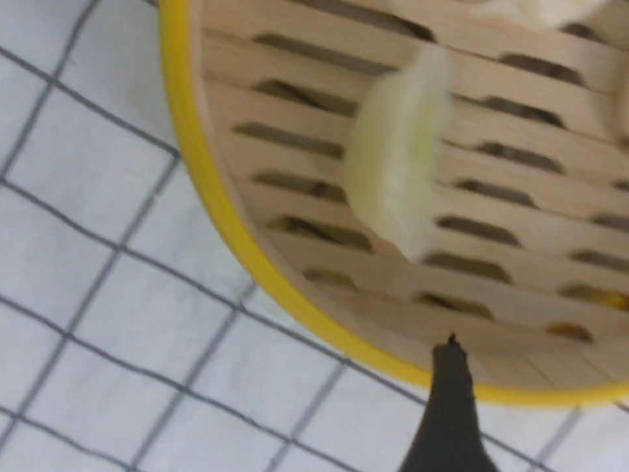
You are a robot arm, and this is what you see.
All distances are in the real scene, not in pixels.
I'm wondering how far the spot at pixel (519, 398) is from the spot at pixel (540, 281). ~4.2cm
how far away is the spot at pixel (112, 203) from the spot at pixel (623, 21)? approx 17.4cm
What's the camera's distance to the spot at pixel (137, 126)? About 20.5cm from the camera.
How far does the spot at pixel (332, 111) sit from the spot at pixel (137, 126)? Estimated: 6.9cm.
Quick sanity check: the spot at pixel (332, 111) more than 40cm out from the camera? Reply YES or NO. NO
